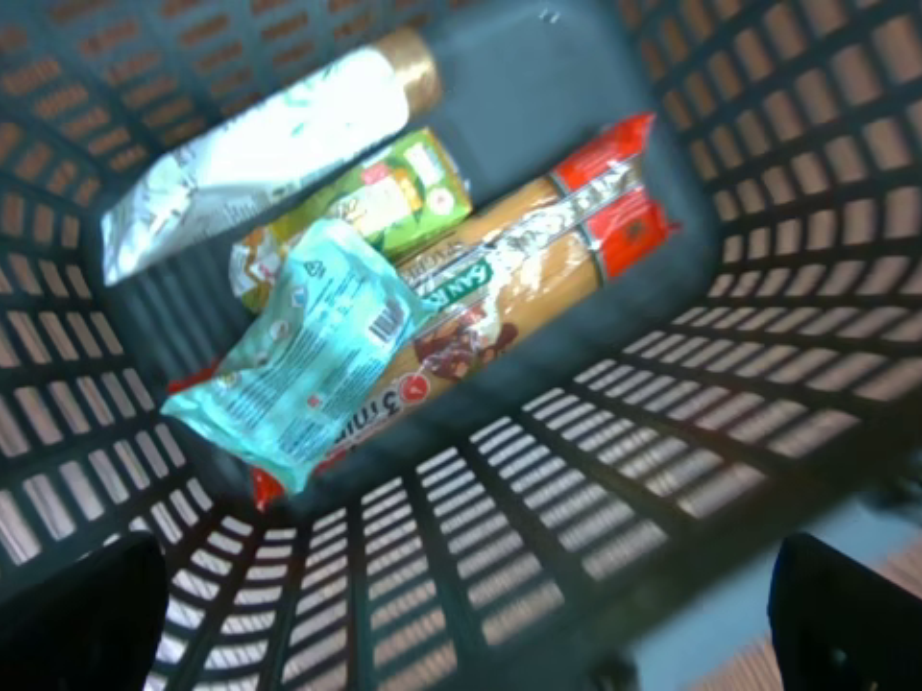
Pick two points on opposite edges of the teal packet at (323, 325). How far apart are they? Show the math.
Physical size: about 12.9 cm
Edges: (229, 452), (377, 253)
Apparent size = sqrt((377 - 229)^2 + (452 - 253)^2) = 248 px
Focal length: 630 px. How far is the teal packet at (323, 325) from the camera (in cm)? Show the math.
Depth = focal length * physical size / apparent size = 630 * 12.9 / 248 = 32.8 cm
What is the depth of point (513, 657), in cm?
17.4
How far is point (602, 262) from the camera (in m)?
0.371
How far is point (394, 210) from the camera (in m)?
0.341
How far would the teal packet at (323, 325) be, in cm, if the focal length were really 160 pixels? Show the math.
Depth = focal length * physical size / apparent size = 160 * 12.9 / 248 = 8.3 cm
